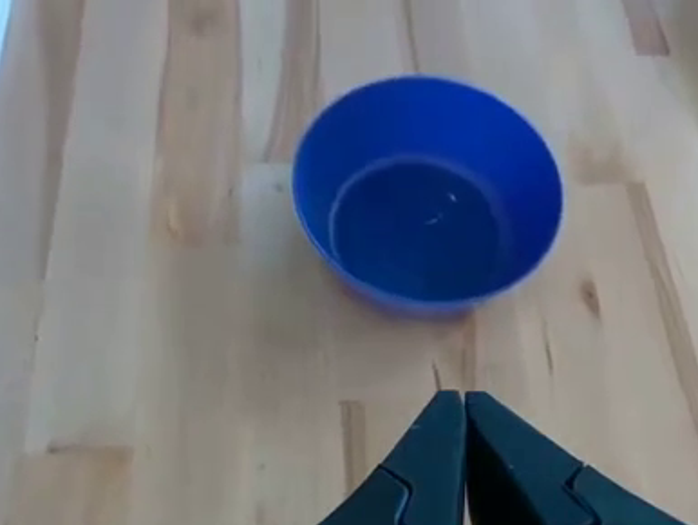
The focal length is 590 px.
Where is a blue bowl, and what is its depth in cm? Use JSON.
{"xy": [429, 192], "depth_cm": 30.5}
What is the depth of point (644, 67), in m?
0.364
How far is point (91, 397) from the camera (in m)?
0.249
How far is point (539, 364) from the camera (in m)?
0.279
